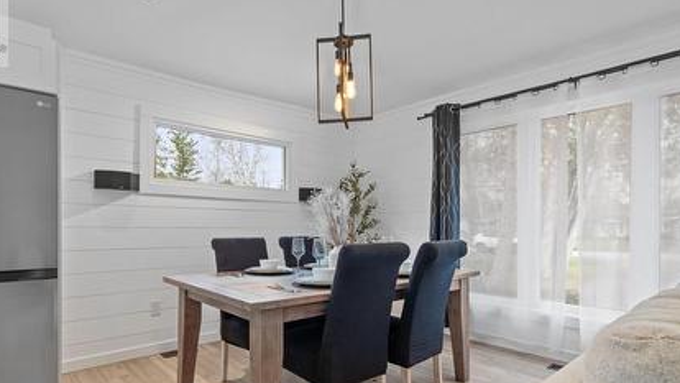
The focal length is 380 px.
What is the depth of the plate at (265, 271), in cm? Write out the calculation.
Edge pixels: (244, 271), (293, 271)
Real span ≈ 33.1 cm
Apparent span = 293 − 244 = 49 px
Distance = focal length × real span / apparent span = 380 × 33.1 / 49 = 256.7 cm
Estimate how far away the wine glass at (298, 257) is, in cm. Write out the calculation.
Edge pixels: (298, 235), (298, 275)
Real span ≈ 26.0 cm
Apparent span = 275 − 235 = 40 px
Distance = focal length × real span / apparent span = 380 × 26.0 / 40 = 247.0 cm
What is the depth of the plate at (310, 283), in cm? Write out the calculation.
Edge pixels: (293, 281), (331, 285)
Real span ≈ 20.7 cm
Apparent span = √((331 − 293)² + (285 − 281)²) = 38 px
Distance = focal length × real span / apparent span = 380 × 20.7 / 38 = 207.0 cm
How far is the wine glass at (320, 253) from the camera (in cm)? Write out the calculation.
Edge pixels: (318, 236), (318, 266)
Real span ≈ 18.9 cm
Apparent span = 266 − 236 = 30 px
Distance = focal length × real span / apparent span = 380 × 18.9 / 30 = 239.4 cm
